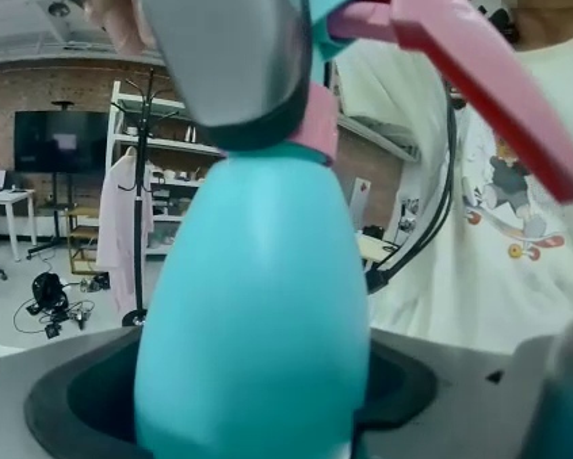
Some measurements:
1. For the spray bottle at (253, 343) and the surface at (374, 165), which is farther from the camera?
the surface at (374, 165)
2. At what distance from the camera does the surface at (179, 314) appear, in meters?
0.056 meters
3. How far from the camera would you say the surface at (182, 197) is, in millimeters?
2556 millimeters
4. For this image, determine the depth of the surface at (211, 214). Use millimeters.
65 millimeters
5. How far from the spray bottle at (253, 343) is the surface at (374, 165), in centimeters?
522.2 centimeters
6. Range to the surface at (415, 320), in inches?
8.7 inches
